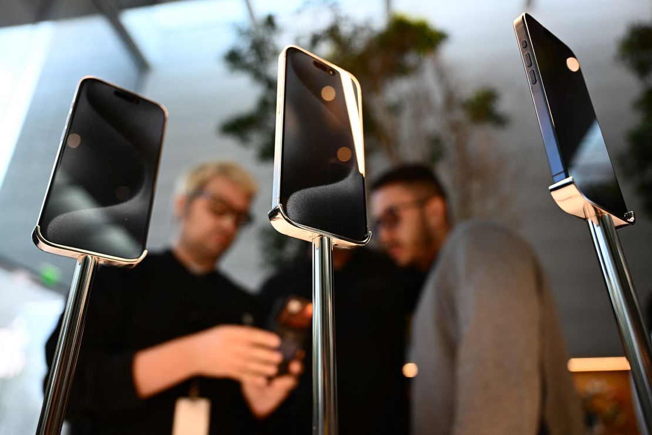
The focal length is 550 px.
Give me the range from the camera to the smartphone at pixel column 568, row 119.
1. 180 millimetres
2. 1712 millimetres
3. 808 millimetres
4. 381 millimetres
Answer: 4
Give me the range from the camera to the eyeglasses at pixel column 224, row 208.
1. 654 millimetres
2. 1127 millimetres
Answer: 2
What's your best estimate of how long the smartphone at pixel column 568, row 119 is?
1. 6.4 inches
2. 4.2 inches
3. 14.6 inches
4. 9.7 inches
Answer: 1
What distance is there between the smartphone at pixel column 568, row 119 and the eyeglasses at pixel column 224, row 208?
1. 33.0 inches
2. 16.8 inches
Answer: 1
